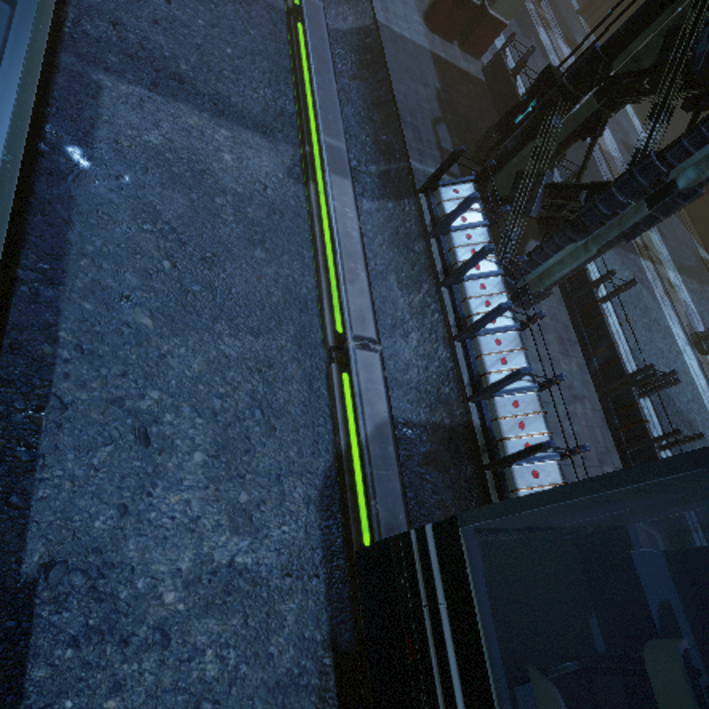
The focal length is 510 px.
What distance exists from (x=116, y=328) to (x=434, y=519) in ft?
18.7

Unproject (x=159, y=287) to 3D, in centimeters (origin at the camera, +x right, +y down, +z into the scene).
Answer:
(-306, -103, 793)

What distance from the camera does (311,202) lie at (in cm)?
1055

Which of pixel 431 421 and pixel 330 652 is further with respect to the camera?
pixel 431 421

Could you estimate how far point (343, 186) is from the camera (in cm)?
1040

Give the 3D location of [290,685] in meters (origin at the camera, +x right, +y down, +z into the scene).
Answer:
(-0.82, 4.21, 6.29)

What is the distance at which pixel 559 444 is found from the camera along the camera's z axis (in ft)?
31.9

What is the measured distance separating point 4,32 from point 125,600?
253 inches

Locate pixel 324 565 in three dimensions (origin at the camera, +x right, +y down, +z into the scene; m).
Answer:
(-0.46, 3.07, 7.27)

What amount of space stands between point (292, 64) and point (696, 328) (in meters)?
13.9

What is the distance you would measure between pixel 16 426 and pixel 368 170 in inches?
349

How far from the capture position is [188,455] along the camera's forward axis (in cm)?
695

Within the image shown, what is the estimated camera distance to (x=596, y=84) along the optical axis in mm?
9173

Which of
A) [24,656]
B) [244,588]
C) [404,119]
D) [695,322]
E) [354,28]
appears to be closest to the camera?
[24,656]

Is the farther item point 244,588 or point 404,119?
point 404,119

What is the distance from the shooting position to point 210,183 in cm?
952

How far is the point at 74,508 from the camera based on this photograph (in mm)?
5923

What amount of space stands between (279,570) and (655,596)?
4.62 m

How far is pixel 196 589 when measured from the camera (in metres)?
6.22

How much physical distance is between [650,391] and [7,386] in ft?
38.3

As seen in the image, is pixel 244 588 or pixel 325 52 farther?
pixel 325 52

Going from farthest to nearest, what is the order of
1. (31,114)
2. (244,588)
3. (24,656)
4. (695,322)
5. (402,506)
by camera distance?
(695,322) → (31,114) → (402,506) → (244,588) → (24,656)

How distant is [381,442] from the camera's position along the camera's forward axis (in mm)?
7925
